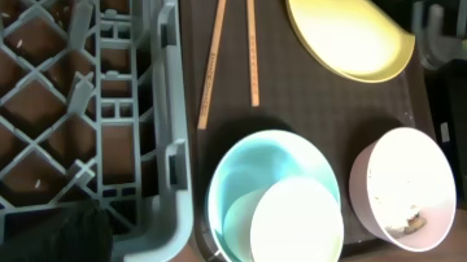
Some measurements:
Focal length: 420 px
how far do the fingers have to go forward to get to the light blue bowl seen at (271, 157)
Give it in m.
0.235 m
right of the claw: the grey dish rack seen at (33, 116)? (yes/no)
no
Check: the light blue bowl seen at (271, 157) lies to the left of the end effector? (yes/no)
yes
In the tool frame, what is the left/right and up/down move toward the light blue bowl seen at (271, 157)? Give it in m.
left: 0.020 m and down: 0.159 m
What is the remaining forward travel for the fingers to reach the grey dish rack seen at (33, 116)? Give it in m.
0.193 m
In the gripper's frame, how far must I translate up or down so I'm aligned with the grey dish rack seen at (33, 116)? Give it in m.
down: 0.091 m
